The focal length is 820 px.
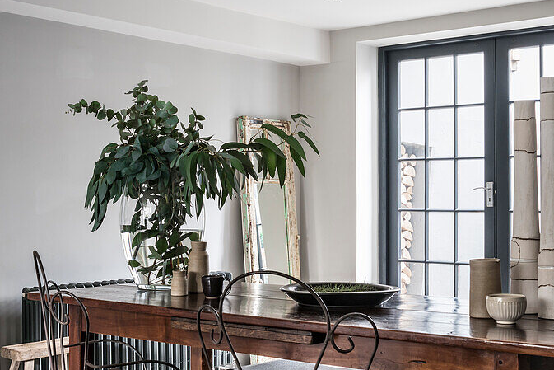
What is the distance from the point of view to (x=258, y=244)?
648 cm

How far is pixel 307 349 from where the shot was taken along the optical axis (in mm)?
2589

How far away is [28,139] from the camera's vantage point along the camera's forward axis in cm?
513

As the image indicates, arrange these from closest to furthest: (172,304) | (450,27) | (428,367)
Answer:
(428,367) → (172,304) → (450,27)

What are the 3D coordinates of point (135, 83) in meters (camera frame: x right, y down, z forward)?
(-0.99, -0.71, 5.82)

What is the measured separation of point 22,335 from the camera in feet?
16.3

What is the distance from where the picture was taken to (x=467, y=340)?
2217mm

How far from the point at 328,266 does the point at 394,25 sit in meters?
2.04

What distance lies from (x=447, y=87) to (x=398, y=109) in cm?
49

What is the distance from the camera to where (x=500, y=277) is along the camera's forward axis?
257cm

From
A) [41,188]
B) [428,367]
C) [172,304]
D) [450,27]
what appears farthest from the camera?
[450,27]

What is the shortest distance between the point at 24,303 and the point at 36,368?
0.40 meters

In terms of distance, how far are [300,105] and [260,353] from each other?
4596mm

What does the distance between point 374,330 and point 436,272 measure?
450 centimetres

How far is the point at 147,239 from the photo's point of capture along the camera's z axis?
3.38 metres

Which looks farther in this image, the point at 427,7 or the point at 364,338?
the point at 427,7

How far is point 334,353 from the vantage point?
2.57 metres

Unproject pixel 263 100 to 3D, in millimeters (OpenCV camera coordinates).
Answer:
(-113, -691, 6786)

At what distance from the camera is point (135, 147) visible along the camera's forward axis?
326 centimetres

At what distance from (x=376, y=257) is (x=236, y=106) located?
1730mm

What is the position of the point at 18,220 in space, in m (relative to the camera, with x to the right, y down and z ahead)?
(-1.57, 0.22, 5.05)

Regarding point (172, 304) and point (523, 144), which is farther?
point (172, 304)

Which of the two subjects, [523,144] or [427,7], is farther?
[427,7]
